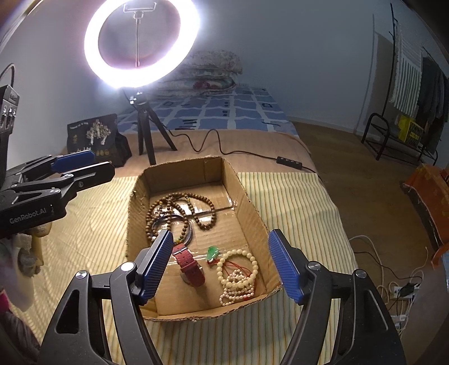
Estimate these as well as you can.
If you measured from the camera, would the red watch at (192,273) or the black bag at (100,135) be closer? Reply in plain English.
Going with the red watch.
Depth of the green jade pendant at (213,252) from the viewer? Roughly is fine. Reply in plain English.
242 mm from the camera.
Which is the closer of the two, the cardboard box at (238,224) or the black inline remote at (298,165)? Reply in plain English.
Looks like the cardboard box.
